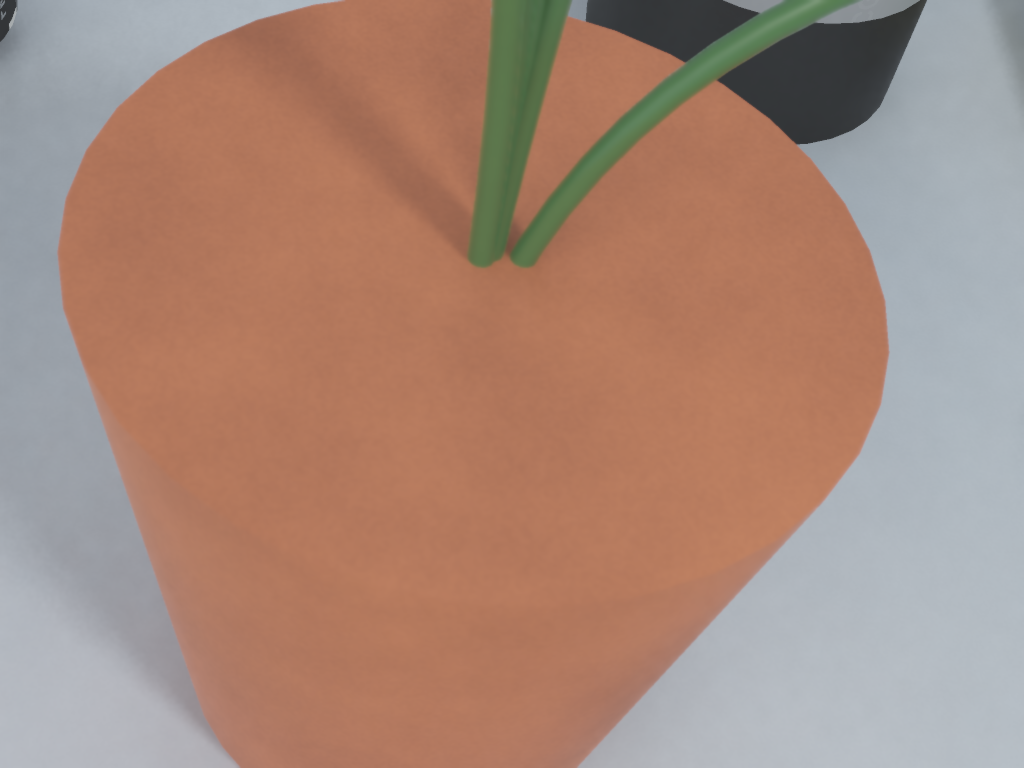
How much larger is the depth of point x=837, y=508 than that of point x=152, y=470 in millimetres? About 146 millimeters
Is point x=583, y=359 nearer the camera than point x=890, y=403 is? Yes
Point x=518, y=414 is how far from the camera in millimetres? About 206 millimeters
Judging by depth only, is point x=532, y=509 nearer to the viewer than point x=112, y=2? Yes
